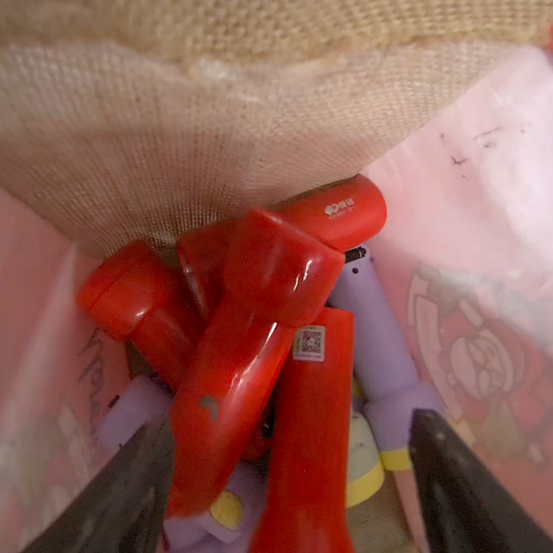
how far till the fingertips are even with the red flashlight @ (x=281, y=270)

About 2.0 inches.

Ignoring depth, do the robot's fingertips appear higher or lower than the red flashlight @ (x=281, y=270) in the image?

Lower.

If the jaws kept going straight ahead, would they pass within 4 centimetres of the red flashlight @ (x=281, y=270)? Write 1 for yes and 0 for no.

1

